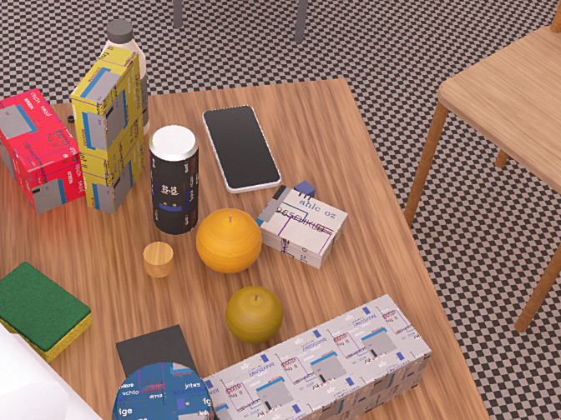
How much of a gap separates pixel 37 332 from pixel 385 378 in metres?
0.35

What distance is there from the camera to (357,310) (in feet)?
2.67

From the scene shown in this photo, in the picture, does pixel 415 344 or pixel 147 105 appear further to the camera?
pixel 147 105

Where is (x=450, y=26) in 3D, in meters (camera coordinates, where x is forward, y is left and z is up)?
(2.646, -0.557, 0.604)

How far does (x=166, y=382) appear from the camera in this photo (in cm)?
69.8

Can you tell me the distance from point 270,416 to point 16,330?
28.3 cm

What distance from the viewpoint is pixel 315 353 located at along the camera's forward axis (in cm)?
77.7

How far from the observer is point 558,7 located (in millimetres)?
1848

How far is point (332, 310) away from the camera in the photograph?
89.8 cm

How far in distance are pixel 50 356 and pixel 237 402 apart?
0.698ft

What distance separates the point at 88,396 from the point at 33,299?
119 millimetres

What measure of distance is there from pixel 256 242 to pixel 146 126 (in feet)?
0.85

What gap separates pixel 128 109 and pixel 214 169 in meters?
0.16

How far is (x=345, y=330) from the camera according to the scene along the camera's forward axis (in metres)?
0.80

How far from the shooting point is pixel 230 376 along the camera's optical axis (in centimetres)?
75.4

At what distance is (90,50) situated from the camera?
2416 millimetres

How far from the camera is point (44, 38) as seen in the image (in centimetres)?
243.3

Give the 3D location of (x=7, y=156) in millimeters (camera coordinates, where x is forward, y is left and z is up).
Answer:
(960, 323, 64)

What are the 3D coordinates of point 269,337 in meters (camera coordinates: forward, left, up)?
(0.839, 0.012, -0.133)
